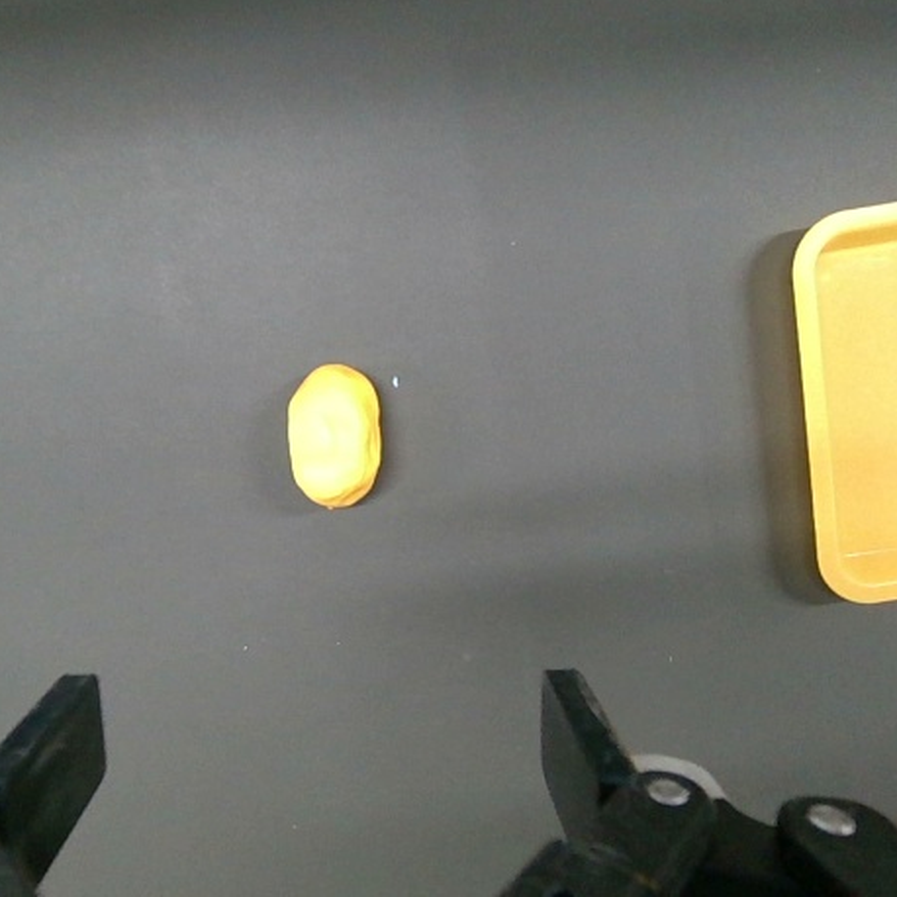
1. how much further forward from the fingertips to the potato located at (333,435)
Moving straight along its axis, the tool tip reaches the level of the potato located at (333,435) after 31.5 cm.
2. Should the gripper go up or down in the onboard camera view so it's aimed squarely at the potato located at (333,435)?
Pointing the TCP at the potato located at (333,435) means moving it in the image up.
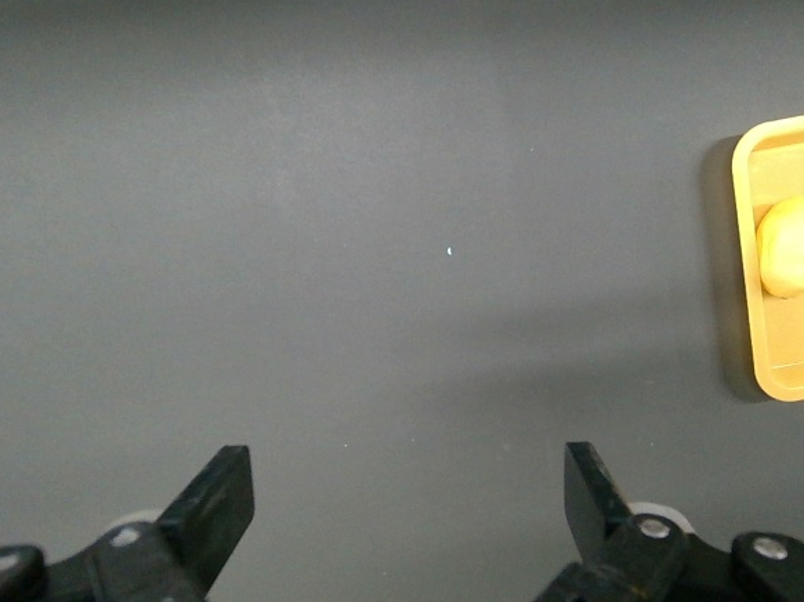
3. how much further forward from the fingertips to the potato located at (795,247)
Moving straight along its axis, the tool tip reaches the level of the potato located at (795,247) after 30.0 cm.
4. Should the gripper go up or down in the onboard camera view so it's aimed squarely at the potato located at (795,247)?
Pointing the TCP at the potato located at (795,247) means moving it in the image up.
